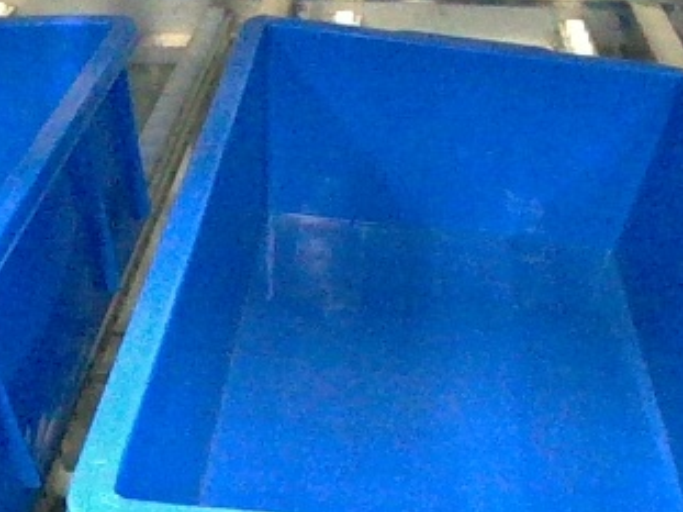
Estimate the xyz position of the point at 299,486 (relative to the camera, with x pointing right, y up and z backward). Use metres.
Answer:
(-0.026, -0.142, -0.531)

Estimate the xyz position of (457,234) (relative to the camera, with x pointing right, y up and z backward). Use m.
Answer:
(0.102, 0.018, -0.777)

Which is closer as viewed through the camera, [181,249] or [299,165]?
[181,249]

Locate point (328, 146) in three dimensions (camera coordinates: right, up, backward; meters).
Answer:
(-0.011, 0.089, -0.743)

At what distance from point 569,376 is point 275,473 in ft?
0.760

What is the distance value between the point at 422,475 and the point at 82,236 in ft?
0.880

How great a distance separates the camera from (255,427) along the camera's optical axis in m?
0.571

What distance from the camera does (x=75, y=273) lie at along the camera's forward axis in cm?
56.9

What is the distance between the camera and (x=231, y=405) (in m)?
0.584

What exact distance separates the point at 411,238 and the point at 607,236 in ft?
0.554

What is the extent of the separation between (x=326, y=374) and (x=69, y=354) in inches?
6.86

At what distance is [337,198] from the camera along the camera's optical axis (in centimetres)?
76.6

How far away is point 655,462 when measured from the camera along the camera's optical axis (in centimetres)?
56.3

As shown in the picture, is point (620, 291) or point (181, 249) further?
point (620, 291)

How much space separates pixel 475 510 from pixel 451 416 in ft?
0.272

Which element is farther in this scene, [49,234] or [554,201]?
[554,201]

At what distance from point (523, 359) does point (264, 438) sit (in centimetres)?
20.6

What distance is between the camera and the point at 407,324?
0.670 m

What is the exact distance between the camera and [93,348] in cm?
57.7

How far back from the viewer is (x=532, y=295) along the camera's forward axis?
2.327 ft

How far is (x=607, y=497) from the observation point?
536 millimetres
